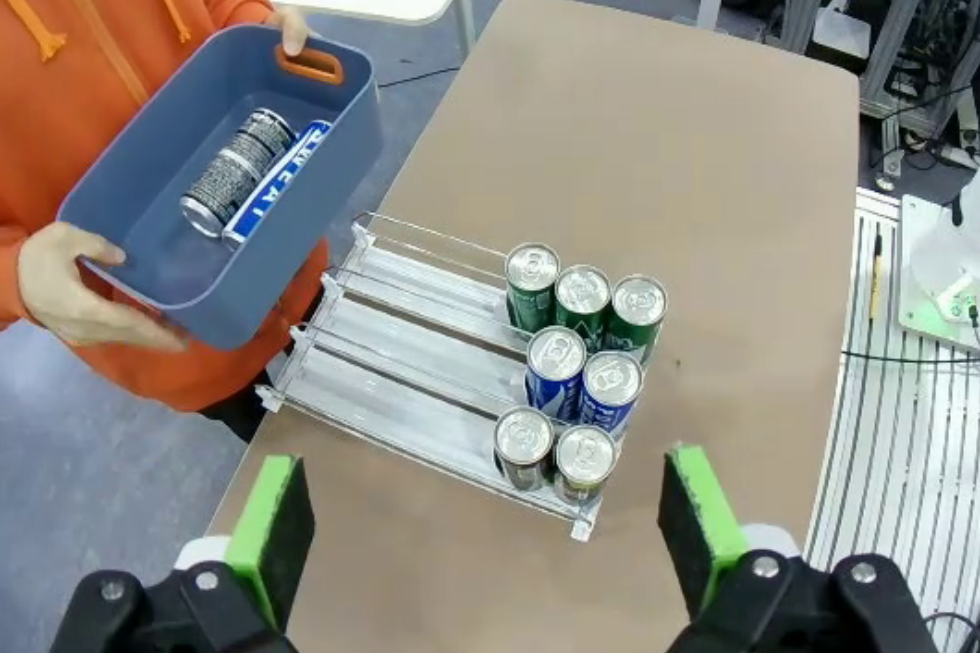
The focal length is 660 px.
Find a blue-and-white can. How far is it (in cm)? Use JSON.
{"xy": [614, 376], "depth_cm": 55.6}
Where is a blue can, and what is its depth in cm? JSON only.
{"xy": [555, 354], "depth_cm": 56.9}
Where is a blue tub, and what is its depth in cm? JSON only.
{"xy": [215, 289], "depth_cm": 45.7}
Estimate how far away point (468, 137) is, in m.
0.896
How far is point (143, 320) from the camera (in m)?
0.480
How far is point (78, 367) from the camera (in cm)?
173.9
